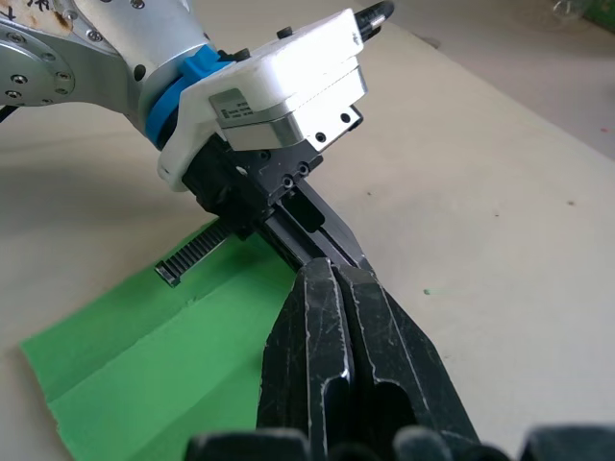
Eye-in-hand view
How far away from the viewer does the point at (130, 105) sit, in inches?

I'd say 6.4in.

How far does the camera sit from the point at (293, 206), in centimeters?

17.7cm, roughly.

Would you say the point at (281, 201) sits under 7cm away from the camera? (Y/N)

N.

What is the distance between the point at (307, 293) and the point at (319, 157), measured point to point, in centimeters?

Straight line: 10.2cm.

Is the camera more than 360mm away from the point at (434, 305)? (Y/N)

N.

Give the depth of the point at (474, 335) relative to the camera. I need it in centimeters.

18.0cm from the camera.

